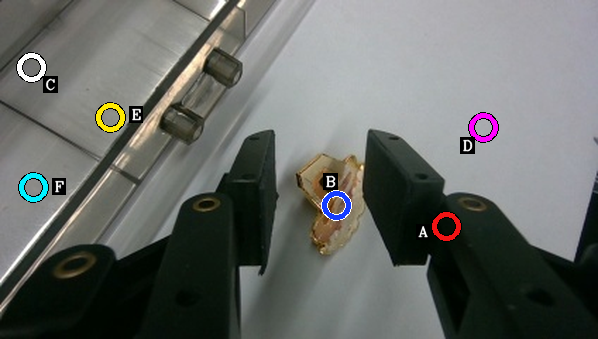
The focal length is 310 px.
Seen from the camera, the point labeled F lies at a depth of 106 millimeters.
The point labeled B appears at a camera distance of 111 millimeters.
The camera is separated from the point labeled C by 117 millimeters.
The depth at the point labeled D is 136 millimeters.
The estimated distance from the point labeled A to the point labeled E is 119 millimeters.
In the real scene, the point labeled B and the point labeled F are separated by 107 millimeters, point to point.
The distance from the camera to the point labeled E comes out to 116 millimeters.
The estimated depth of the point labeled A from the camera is 67 millimeters.
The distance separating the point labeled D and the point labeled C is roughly 187 millimeters.
